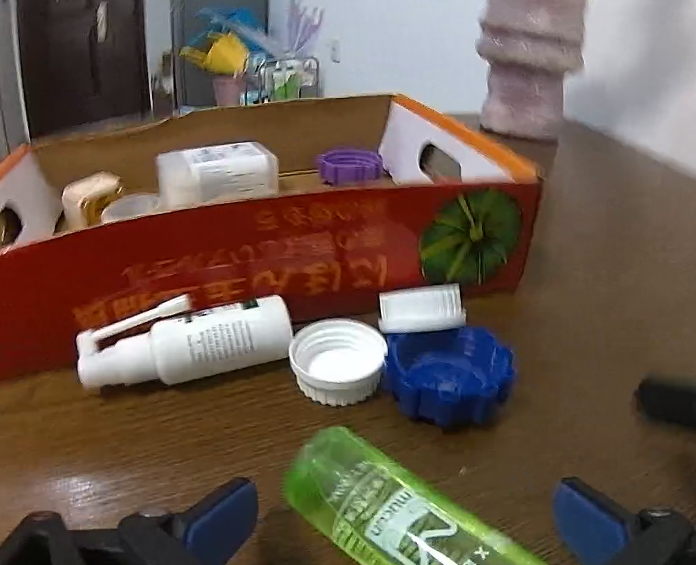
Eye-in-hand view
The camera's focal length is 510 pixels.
[request] Estimate the camera's range to the white spray bottle at 191,343.
[reply] 0.203m
[request] The green bottle at 417,544 to the surface at 37,79, how far?
[reply] 4.899m
[request] Give the pixel coordinates of the red cardboard box.
[reply] 245,285
